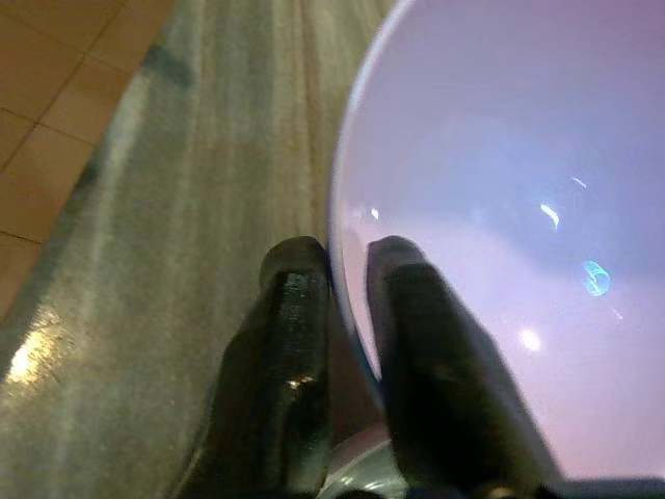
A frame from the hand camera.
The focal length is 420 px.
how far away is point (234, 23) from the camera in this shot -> Roughly 0.195 m.
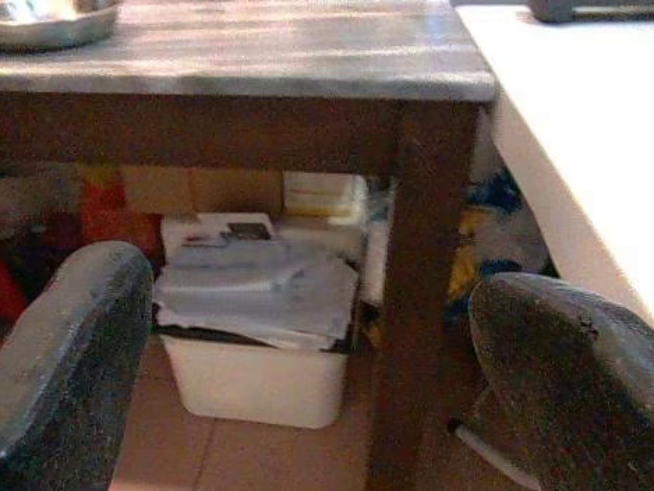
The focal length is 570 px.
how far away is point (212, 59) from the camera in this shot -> Roughly 0.455 m.
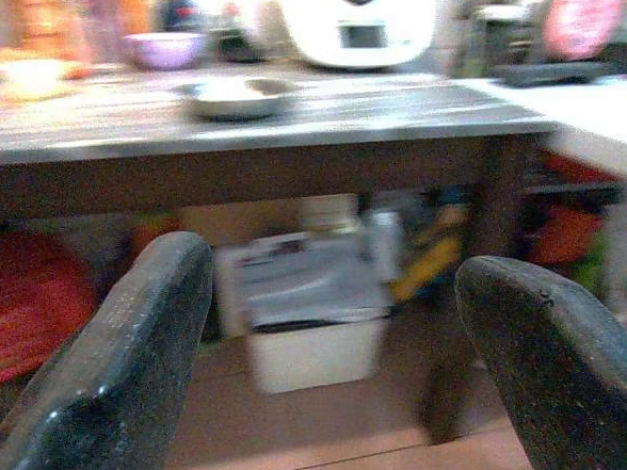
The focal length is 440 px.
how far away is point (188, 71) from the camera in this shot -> Roughly 0.856 m.
